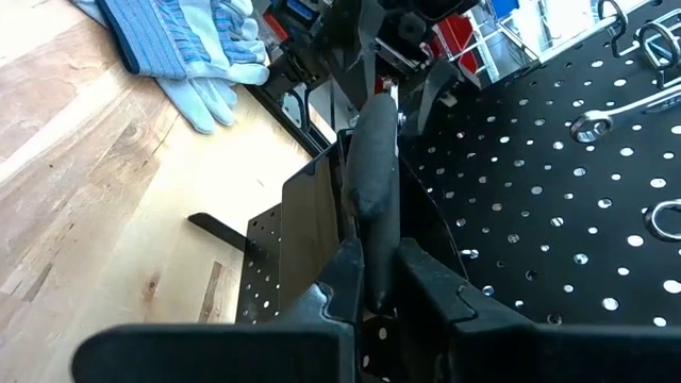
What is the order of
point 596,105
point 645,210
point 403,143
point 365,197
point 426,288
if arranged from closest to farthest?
point 426,288 < point 365,197 < point 645,210 < point 596,105 < point 403,143

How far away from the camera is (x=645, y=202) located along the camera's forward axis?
0.593 ft

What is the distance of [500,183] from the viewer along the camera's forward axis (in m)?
0.233

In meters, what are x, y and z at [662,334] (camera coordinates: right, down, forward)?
(0.032, 0.014, 0.034)

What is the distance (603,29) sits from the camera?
0.251 m

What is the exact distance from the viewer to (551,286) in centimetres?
18.0

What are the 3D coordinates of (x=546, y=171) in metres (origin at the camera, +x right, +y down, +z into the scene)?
(0.132, -0.014, 0.220)

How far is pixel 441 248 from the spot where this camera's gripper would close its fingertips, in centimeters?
10.6

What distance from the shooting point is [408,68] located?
27.8cm

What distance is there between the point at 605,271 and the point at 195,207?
0.343 meters

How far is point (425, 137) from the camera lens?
30.2cm

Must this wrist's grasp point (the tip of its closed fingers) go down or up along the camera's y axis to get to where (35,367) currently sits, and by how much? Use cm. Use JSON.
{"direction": "down", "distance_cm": 8.3}

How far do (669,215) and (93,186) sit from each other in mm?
382

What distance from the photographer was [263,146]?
53.2cm

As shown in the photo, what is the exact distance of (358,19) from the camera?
234 millimetres

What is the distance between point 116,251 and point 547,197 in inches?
12.31

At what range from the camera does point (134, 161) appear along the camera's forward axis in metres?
0.320

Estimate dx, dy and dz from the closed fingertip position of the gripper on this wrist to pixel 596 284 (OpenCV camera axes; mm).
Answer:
(117, 27, 61)

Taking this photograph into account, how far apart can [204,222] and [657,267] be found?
34.8 centimetres

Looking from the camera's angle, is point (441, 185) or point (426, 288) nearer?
point (426, 288)

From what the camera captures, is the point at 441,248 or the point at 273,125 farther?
the point at 273,125

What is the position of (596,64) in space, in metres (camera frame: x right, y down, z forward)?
(0.182, -0.092, 0.242)

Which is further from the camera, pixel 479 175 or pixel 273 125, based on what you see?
pixel 273 125

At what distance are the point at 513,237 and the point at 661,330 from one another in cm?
18.7

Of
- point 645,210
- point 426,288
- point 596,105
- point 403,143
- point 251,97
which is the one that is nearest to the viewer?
point 426,288

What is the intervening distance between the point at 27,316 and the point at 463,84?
14.09 inches

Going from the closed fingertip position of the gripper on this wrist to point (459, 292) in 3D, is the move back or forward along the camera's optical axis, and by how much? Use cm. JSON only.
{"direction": "back", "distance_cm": 4.0}
